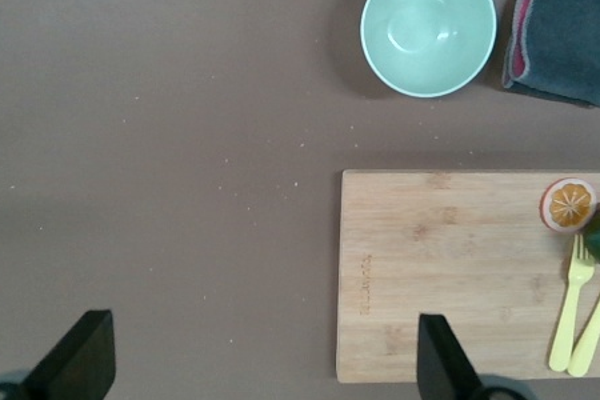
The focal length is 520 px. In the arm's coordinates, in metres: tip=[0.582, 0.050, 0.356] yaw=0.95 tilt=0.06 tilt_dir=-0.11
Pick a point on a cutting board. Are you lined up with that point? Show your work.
Cutting board: at (456, 246)
Spot straight below the gripper: (279, 137)
Gap right in the picture ~ 0.181 m
Gap up in the picture ~ -0.115 m
Picture right, in the arm's axes = (cos(yaw), sin(yaw)) = (cos(0.95), sin(0.95)) = (0.582, 0.813)
Picture up, in the arm's axes = (-sin(yaw), cos(yaw)) = (-0.813, 0.582)
Move = gap right * picture right + gap up * picture up = 0.181 * (0.582, 0.813) + (-0.115) * (-0.813, 0.582) = (0.199, 0.080) m
New position = tip + move = (0.582, 0.050) + (0.199, 0.080) = (0.781, 0.130) m
Length of the move = sqrt(0.199**2 + 0.080**2) = 0.214 m
Lined up (within 0.02 m)? 0.214 >= 0.02, so no
